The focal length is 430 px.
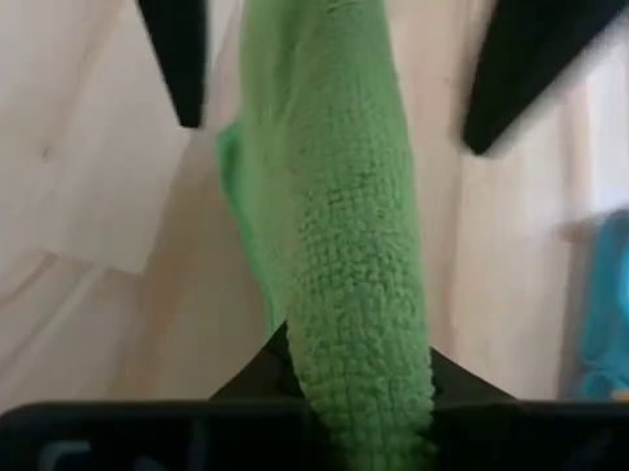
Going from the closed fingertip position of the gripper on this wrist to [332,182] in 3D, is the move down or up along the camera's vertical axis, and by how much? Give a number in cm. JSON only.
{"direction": "up", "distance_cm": 2.8}

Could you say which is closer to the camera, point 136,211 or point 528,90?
point 528,90

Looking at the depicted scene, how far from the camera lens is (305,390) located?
0.060m

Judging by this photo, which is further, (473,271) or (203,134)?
(473,271)

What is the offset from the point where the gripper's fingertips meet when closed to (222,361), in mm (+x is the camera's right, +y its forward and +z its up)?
(-41, 50, -28)

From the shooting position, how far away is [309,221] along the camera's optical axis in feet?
0.226

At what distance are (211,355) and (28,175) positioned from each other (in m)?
0.095

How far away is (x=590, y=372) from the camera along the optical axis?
20.8 cm

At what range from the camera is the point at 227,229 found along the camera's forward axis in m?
0.175

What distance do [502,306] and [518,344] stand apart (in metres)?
0.020

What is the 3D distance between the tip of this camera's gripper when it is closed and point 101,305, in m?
0.092

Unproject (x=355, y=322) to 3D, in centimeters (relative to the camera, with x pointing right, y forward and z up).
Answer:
(0.6, 6.1, -1.2)

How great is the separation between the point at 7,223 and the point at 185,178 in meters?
0.065

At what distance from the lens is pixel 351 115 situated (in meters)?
0.073

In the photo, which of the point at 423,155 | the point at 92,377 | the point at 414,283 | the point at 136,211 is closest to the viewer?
the point at 414,283

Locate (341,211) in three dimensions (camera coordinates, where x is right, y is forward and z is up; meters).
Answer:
(0.004, 0.067, 0.004)

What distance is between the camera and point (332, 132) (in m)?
0.072

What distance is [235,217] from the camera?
0.176 metres

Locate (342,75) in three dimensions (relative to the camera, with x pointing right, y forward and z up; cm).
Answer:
(0.5, 7.6, 2.8)

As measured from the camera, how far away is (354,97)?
0.242 ft

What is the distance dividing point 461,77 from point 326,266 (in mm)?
227

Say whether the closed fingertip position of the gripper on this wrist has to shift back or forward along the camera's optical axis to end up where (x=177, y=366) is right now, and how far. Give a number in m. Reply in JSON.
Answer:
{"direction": "forward", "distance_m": 0.044}

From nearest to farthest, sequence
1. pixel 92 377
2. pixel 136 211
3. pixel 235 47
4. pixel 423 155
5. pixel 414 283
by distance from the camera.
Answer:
pixel 414 283 < pixel 92 377 < pixel 136 211 < pixel 235 47 < pixel 423 155

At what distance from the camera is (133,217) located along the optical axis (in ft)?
0.531

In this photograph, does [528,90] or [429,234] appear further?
[429,234]

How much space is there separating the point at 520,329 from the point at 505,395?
17.5 cm
